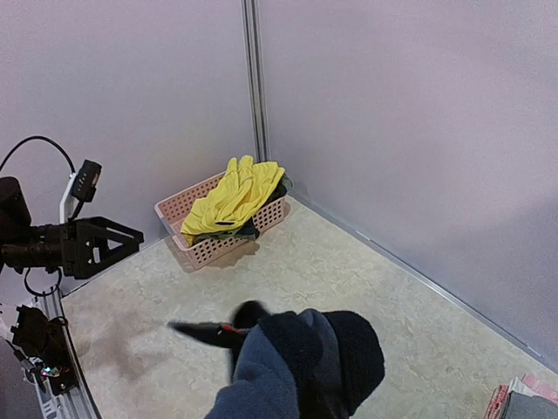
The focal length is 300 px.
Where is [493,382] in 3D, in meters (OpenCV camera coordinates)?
(0.411, 0.336, 0.403)

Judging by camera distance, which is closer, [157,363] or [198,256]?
[157,363]

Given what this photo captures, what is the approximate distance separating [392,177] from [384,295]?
25.1 cm

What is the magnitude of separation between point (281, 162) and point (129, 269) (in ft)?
1.715

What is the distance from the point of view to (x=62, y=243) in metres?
0.285

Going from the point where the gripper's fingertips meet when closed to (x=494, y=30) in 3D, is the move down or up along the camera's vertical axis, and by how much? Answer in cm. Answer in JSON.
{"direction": "up", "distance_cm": 30.9}

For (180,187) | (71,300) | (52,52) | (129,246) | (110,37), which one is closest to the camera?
(129,246)

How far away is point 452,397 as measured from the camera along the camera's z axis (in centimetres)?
40.3

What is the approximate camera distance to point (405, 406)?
409mm

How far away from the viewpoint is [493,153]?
0.393 meters

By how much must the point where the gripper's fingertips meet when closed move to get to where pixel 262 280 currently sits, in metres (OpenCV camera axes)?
(-0.040, 0.107, 0.555)

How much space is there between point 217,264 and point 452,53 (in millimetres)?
648

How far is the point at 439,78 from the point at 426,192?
0.737ft

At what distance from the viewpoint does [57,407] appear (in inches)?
15.34

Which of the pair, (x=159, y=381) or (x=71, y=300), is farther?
(x=71, y=300)

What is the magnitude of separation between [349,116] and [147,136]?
0.470 meters

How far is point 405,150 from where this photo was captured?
1.749ft

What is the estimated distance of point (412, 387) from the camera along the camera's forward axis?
17.08 inches

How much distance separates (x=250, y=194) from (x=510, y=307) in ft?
2.076

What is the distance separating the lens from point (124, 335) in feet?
1.772

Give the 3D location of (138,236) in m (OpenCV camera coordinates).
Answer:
(-0.215, 0.043, 0.415)

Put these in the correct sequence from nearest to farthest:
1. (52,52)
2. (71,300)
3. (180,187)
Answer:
(52,52)
(71,300)
(180,187)

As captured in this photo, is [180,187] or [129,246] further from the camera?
[180,187]

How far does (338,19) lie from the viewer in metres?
0.493

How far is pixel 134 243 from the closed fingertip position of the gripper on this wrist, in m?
0.297

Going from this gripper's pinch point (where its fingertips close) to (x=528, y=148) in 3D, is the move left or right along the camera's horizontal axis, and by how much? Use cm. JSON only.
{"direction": "right", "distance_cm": 38.0}

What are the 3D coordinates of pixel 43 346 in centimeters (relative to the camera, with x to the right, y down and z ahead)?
(-47.3, 27.4, 41.7)
